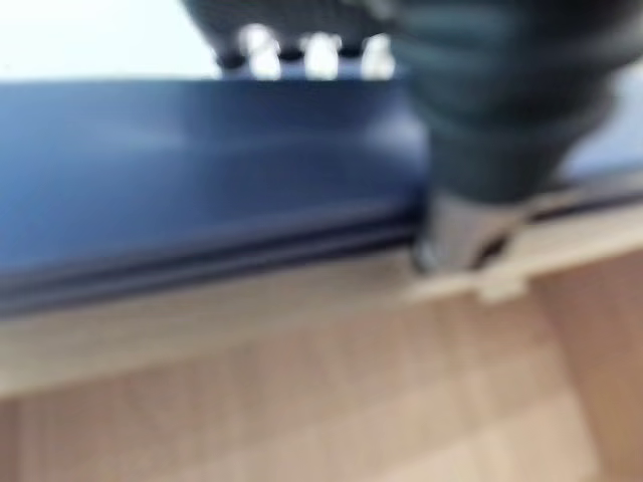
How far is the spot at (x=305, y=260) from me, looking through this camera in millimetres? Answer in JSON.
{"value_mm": 91}
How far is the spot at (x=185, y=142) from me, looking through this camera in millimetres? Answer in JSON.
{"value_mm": 83}
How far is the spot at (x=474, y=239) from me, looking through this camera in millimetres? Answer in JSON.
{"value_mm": 75}
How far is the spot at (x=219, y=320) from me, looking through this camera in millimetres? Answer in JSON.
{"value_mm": 101}
